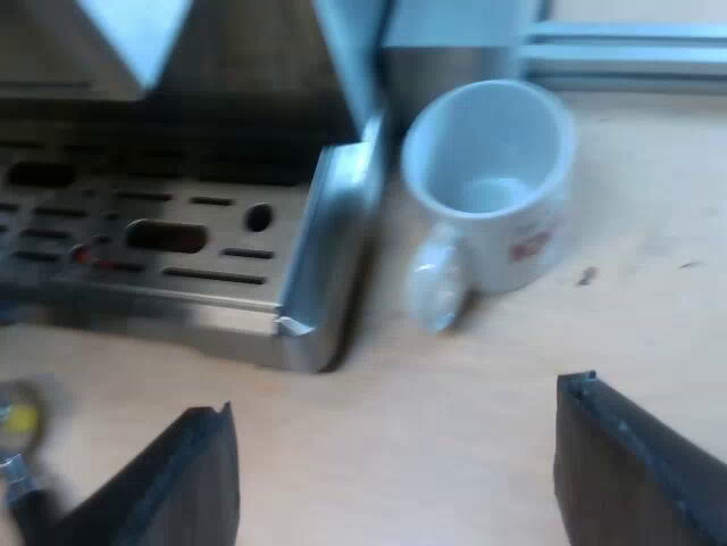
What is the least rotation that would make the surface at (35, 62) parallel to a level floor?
~87°
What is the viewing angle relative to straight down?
~29°
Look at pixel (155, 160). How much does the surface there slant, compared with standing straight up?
~89°
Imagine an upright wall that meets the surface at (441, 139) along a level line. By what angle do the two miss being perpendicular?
~82°
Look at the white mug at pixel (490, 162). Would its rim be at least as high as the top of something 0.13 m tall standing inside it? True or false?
False
